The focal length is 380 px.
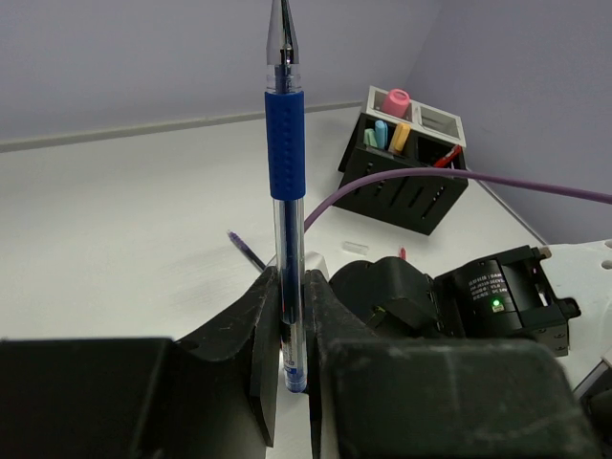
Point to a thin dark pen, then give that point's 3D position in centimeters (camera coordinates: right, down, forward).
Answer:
(247, 253), at (-8.8, 2.7, 53.7)

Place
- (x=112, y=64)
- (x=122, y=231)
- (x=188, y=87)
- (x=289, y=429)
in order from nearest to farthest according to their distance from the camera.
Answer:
(x=289, y=429)
(x=122, y=231)
(x=112, y=64)
(x=188, y=87)

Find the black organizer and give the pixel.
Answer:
(402, 196)

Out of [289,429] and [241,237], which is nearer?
[289,429]

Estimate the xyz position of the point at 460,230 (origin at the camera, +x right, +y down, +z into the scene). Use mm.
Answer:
(285, -7, 701)

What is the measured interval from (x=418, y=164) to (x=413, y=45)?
48.8 centimetres

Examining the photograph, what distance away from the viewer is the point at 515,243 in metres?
0.72

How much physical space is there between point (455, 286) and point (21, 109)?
2.141 ft

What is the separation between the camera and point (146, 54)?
23.40 inches

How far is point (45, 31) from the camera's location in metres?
0.50

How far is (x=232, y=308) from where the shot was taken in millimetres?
100

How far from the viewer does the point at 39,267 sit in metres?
0.45

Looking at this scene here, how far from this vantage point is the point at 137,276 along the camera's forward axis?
0.48 meters

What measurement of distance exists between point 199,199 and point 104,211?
133 mm

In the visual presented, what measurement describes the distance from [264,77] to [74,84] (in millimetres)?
335

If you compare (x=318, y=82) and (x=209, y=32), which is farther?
(x=318, y=82)

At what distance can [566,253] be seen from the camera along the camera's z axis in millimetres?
261

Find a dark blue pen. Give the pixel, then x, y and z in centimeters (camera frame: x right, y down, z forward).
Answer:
[285,143], at (-0.6, -2.4, 9.9)

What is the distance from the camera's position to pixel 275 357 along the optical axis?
0.398 ft

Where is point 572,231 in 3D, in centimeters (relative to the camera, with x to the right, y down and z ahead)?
(52.9, -0.6, 74.3)
